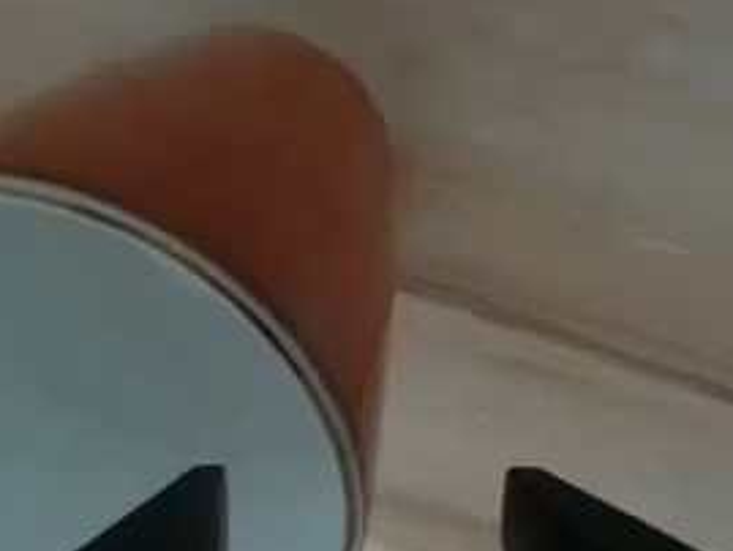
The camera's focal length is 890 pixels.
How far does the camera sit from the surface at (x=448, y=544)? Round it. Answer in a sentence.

The surface at (x=448, y=544) sits 27 centimetres from the camera.

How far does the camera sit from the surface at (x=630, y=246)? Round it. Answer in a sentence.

The surface at (x=630, y=246) sits 22 centimetres from the camera.

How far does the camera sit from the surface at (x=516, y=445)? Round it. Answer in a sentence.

The surface at (x=516, y=445) sits 25 centimetres from the camera.

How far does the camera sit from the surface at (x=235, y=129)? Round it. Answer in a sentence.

The surface at (x=235, y=129) sits 14 centimetres from the camera.

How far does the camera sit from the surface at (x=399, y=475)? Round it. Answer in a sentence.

The surface at (x=399, y=475) sits 26 centimetres from the camera.

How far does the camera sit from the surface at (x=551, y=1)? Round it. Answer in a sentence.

The surface at (x=551, y=1) sits 20 centimetres from the camera.

